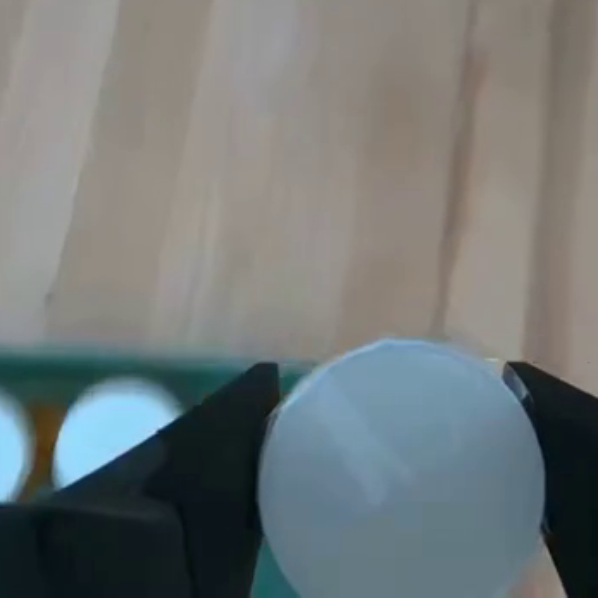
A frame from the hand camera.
(1) how far is the hand from the white cap located at (404, 466) at the finger tips
Solution: Roughly 2.5 centimeters.
